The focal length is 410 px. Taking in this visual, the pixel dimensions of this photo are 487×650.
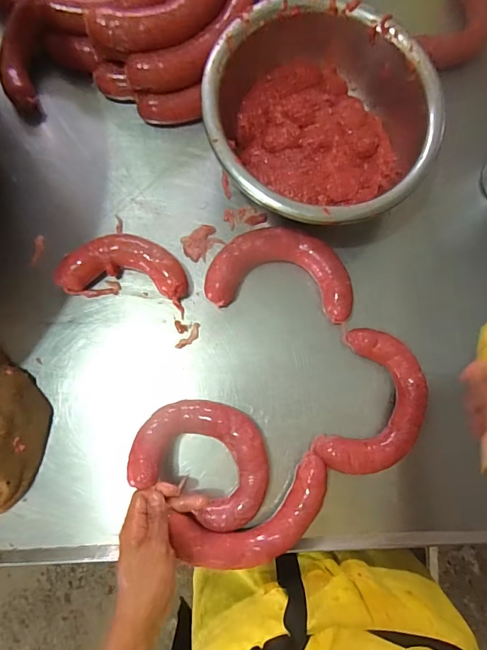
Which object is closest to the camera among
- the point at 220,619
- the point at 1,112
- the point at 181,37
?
the point at 220,619

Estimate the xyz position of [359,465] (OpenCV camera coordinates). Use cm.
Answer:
(14.5, 17.6, 48.9)

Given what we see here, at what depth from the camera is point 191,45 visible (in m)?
0.553

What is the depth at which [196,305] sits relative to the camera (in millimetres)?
566

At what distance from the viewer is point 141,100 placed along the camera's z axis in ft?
1.937

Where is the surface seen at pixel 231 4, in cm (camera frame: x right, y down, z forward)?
(-1.3, -41.5, 57.2)

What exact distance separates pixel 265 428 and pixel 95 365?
24.2 centimetres

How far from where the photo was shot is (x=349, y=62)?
1.886 ft

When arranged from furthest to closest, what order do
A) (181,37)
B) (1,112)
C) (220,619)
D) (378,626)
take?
(1,112) → (181,37) → (220,619) → (378,626)

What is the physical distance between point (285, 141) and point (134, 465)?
1.488 ft

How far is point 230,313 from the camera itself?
1.869 feet

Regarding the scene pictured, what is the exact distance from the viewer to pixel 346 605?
1.323 feet

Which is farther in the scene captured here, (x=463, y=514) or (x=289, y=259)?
(x=463, y=514)

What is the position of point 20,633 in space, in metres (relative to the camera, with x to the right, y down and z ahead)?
(-0.648, 0.901, 1.167)

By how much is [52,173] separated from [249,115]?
28.2 centimetres

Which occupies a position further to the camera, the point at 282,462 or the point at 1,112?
the point at 1,112

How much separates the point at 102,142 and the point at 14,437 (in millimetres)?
420

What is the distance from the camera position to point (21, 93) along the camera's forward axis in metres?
0.598

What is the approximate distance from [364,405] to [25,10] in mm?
673

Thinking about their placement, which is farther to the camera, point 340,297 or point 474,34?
point 474,34

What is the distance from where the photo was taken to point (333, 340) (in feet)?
1.853

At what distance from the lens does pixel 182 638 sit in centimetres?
51.6

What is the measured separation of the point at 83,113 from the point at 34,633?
1.392m
